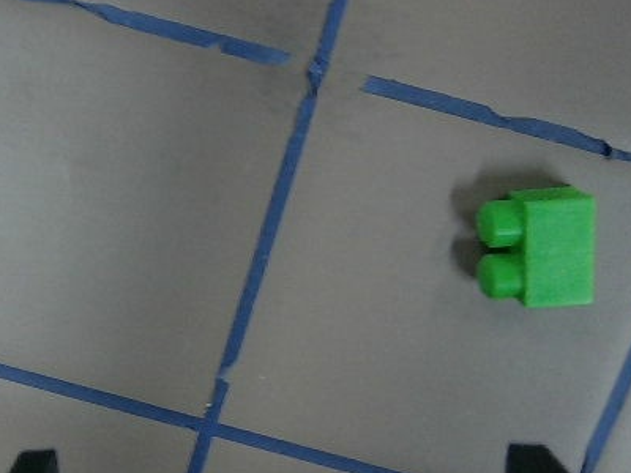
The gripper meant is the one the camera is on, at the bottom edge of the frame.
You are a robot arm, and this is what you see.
gripper line-up move for the green block at (541,230): Right 16 cm, up 1 cm
gripper advance to level with the green block at (541,230): 25 cm
